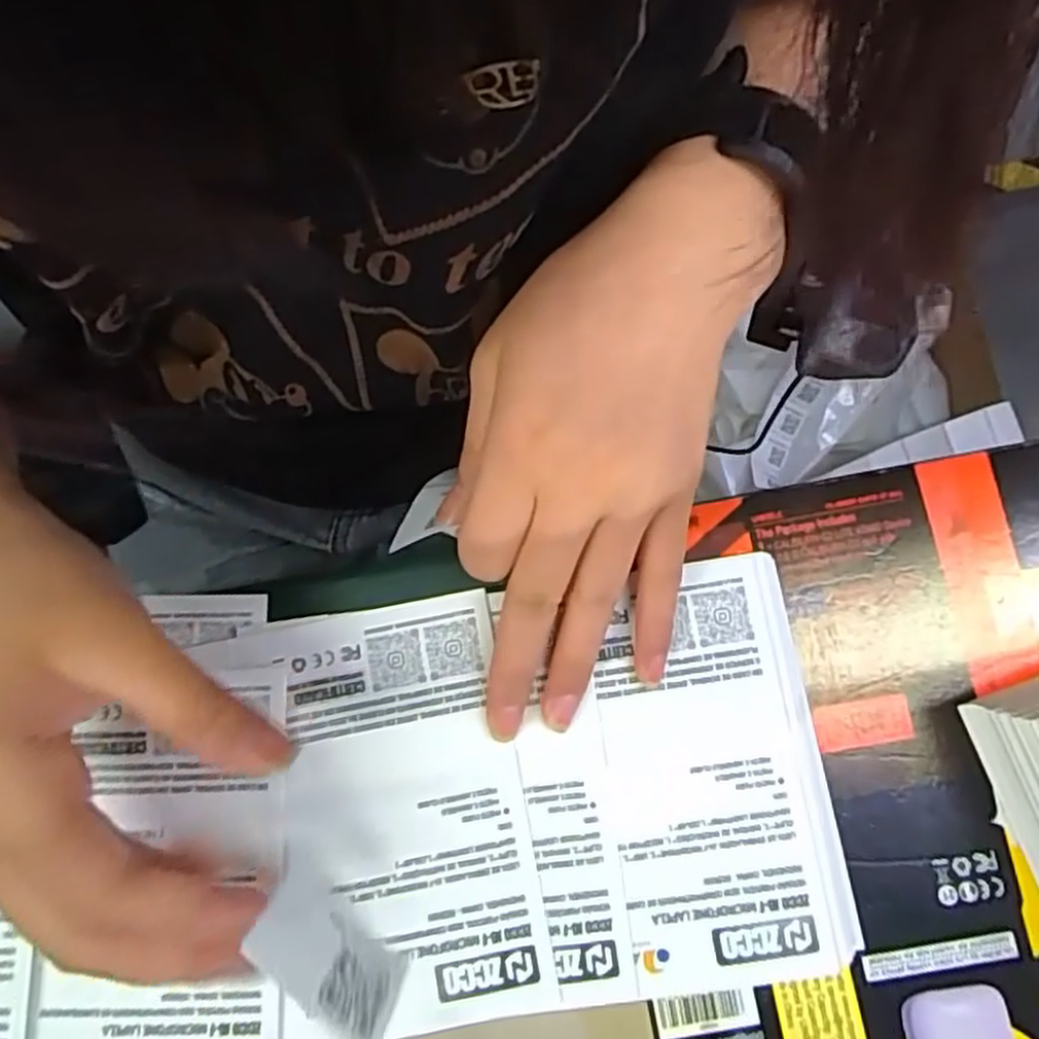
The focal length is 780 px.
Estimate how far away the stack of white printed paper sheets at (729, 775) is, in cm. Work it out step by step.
Edges: (690, 563), (762, 984)
Actual size ≈ 12.9 cm
Size in pixels = √((762 − 690)² + (984 − 563)²) = 427 px
Depth = focal length × actual size ÷ size in pixels = 780 × 12.9 ÷ 427 = 23.6 cm
